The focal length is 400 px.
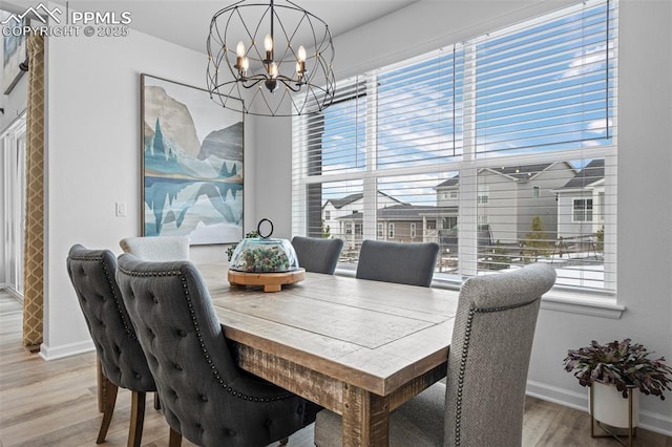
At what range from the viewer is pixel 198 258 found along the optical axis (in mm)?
3967

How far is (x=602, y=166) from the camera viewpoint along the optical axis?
2258mm

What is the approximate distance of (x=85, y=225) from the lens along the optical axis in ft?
10.5

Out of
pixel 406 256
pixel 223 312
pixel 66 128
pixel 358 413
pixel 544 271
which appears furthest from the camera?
pixel 66 128

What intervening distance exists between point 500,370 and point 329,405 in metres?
0.48

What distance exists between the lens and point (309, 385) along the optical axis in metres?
1.14

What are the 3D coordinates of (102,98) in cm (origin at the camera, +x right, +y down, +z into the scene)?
(-191, -103, 329)

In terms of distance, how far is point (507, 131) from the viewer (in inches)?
103

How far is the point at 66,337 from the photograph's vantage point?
3129mm

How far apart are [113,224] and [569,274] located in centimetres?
340

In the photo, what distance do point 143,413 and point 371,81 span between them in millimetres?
2847

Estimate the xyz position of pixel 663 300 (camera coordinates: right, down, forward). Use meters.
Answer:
(1.64, 0.39, 2.02)

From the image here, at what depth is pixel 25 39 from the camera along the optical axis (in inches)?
146

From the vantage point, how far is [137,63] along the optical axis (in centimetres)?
350

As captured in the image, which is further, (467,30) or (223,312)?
(467,30)

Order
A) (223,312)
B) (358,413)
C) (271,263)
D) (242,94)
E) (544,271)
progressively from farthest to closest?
1. (242,94)
2. (271,263)
3. (223,312)
4. (544,271)
5. (358,413)

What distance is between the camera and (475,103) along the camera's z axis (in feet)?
9.02

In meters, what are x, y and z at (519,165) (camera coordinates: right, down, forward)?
(1.17, -0.37, 2.57)

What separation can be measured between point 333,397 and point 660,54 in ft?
7.54

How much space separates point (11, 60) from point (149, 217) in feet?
10.0

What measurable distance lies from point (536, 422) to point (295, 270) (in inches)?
59.6

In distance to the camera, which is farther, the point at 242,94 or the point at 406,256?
the point at 242,94

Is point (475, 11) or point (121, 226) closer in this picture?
point (475, 11)
